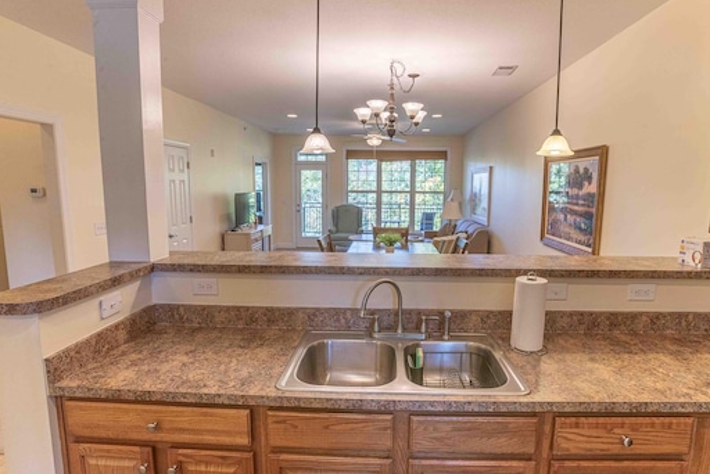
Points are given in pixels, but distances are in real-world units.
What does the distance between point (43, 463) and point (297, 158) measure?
8.36 metres

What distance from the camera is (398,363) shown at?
4.95 feet

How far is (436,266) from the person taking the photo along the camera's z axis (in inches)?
68.5

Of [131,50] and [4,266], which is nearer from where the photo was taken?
[131,50]

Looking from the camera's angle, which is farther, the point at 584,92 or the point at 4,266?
the point at 4,266

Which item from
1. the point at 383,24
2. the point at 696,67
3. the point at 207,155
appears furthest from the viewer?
the point at 207,155

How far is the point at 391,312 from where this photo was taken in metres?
1.77

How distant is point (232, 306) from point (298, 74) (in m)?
2.92

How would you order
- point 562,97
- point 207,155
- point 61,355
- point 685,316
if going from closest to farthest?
1. point 61,355
2. point 685,316
3. point 562,97
4. point 207,155

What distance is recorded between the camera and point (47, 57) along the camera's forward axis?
10.1ft

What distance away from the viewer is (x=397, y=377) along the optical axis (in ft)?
4.47

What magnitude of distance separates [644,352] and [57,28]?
397cm

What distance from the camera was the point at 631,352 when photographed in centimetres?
149

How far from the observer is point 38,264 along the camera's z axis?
3.50 metres

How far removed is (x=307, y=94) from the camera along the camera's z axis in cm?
496

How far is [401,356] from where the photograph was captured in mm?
1563

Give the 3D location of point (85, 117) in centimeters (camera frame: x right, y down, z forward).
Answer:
(-223, -99, 345)

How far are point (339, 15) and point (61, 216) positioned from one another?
2606 mm

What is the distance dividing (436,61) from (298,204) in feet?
20.8

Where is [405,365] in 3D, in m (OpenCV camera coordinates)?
(0.20, 0.49, 1.52)

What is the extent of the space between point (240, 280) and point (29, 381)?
0.77 m

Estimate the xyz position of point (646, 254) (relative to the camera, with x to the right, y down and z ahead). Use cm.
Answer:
(184, 11, 241)
